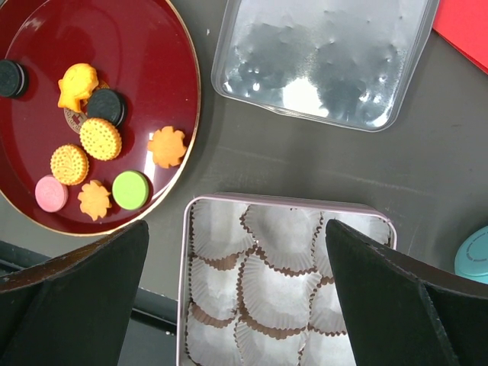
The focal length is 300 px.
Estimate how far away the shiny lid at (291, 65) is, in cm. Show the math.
Actual span ≈ 19.5 cm
Endpoints: (213, 65), (415, 65)
Apparent span = 415 − 213 = 202 px
Distance from the camera = focal length × actual span ÷ apparent span = 300 × 19.5 ÷ 202 = 29.0 cm
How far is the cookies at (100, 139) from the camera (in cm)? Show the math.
Actual span ≈ 4.8 cm
Endpoints: (100, 119), (100, 160)
Apparent span = 160 − 119 = 41 px
Distance from the camera = focal length × actual span ÷ apparent span = 300 × 4.8 ÷ 41 = 35.1 cm
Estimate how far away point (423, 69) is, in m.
0.272
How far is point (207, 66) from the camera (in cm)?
32.1
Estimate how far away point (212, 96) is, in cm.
32.1
